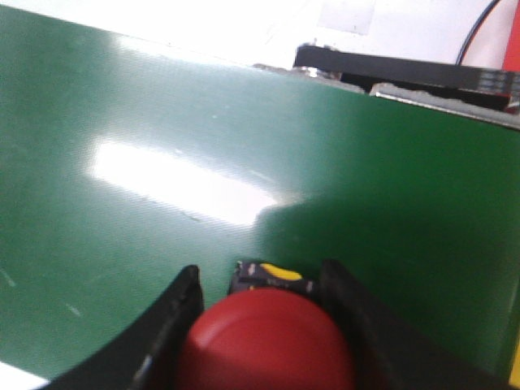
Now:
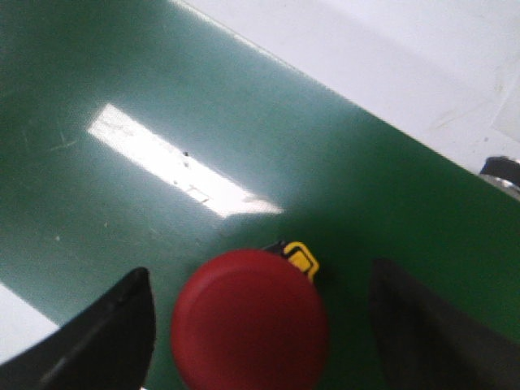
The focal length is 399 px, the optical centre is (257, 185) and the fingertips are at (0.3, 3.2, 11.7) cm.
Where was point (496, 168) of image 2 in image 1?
[303, 57]
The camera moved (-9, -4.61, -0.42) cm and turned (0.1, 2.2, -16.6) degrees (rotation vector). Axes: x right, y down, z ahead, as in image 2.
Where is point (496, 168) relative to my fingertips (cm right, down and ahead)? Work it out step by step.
In image 1: (303, 57)
Lens distortion: small
Corrected for the turn = (303, 57) rotated by (-0.1, -2.2, 16.6) degrees = (322, 75)
Parallax in x = 322 - 496 = -174 px
Pixels from centre = 322 - 257 = 65 px
Depth = (focal length * move right - pixels from centre * move ahead) / parallax = (399 * (-9) - 65 * (-0.42)) / (-174) = (-3591 - (-27.3)) / (-174) = -3563.7 / (-174) = 20.5 cm
Right of the camera = (x - centre x) * depth / focal length = (496 - 257) * 20.5 / 399 = 12.3 cm
Down from the camera = (y - centre y) * depth / focal length = (168 - 185) * 20.5 / 399 = -0.9 cm
Offset = (right, down, depth) - fingertips = (12.3, -0.9, 20.5) - (0.3, 3.2, 11.7) = (12.0, -4.1, 8.8) cm
Between the fingers? no
